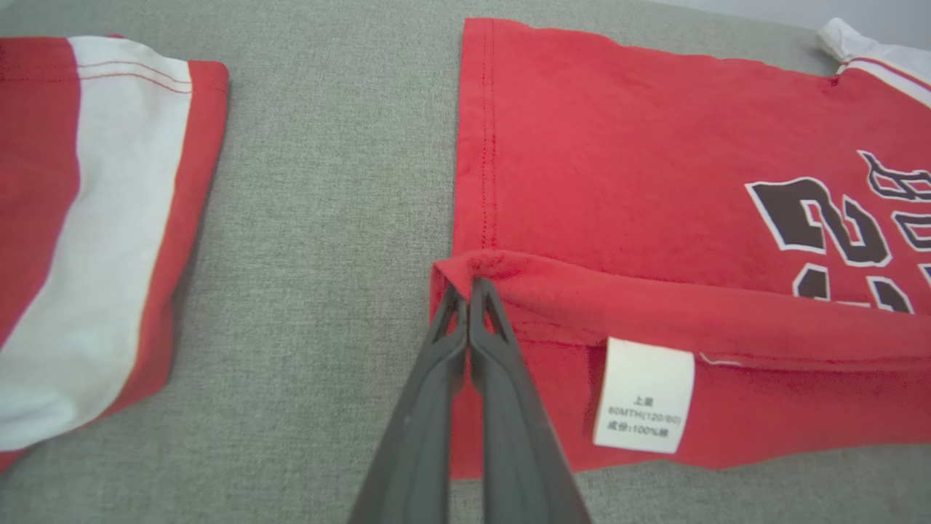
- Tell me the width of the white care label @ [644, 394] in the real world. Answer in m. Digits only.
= 0.025
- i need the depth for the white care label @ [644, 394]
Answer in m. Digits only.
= 0.099
